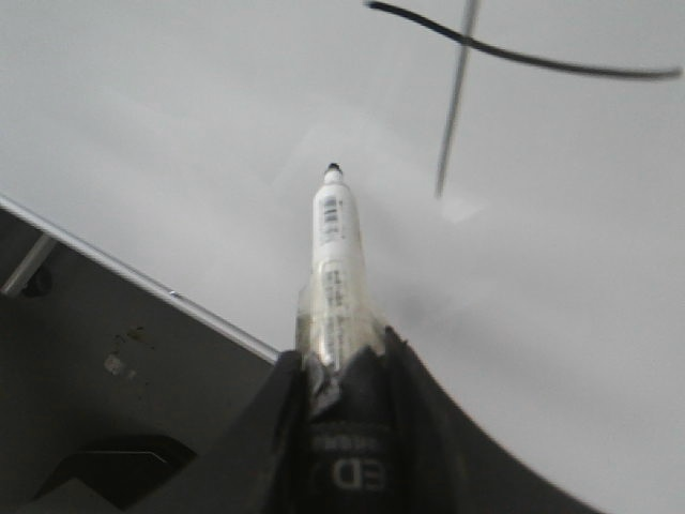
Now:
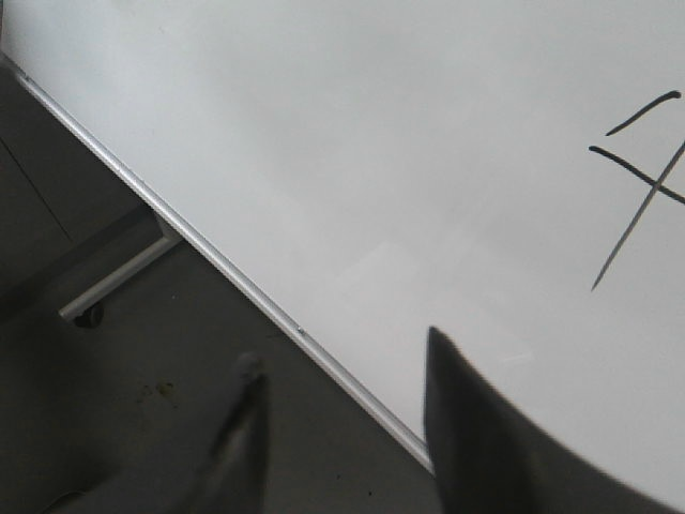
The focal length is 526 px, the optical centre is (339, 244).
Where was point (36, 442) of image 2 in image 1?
[30, 417]
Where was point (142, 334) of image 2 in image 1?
[97, 287]
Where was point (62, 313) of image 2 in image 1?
[5, 290]
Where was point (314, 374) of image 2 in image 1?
hidden
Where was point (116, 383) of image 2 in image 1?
[87, 341]
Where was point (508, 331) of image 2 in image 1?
[363, 255]
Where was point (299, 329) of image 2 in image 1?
[172, 292]
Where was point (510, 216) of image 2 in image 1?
[316, 121]
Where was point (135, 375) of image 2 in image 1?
[103, 328]
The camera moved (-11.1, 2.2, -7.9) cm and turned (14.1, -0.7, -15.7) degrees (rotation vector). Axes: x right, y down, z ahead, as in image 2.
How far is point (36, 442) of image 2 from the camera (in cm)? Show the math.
Same point in image 1: (30, 417)
Lens distortion: small
Corrected for the turn = (30, 417) rotated by (-14.1, 0.7, 15.7) degrees = (-48, 469)
Shift in x = -48 - 36 = -84 px
Pixels from centre = -48 - 339 = -387 px
Depth = (focal length · move right - pixels from centre · move ahead) / shift = (526 · (-11.1) - (-387) · (-7.9)) / (-84) = (-5838.6 - 3057.3) / (-84) = -8895.9 / (-84) = 105.9 cm
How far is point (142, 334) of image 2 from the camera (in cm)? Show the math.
Same point in image 1: (97, 287)
Lens distortion: small
Corrected for the turn = (97, 287) rotated by (-14.1, 0.7, 15.7) degrees = (76, 350)
Shift in x = 76 - 142 = -66 px
Pixels from centre = 76 - 339 = -263 px
Depth = (focal length · move right - pixels from centre · move ahead) / shift = (526 · (-11.1) - (-263) · (-7.9)) / (-66) = (-5838.6 - 2077.7) / (-66) = -7916.3 / (-66) = 119.9 cm
